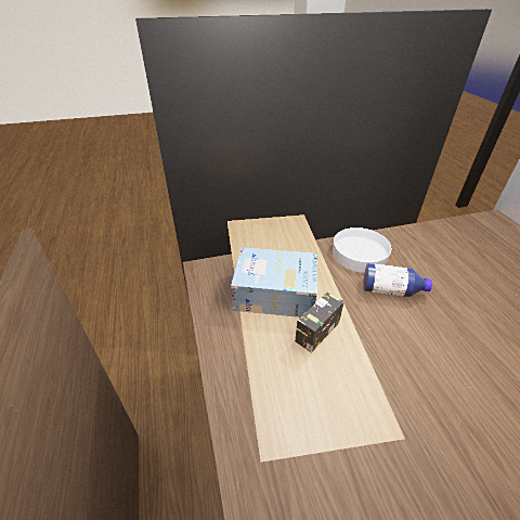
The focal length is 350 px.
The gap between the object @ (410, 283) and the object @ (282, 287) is 0.119 m.
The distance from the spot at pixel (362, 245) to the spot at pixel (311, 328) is 0.394 m.
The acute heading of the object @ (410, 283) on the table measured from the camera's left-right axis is 11 degrees.
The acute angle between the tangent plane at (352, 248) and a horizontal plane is 0 degrees.
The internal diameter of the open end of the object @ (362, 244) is 0.147 m.
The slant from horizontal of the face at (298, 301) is 90 degrees.
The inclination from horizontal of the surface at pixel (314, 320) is 1 degree.
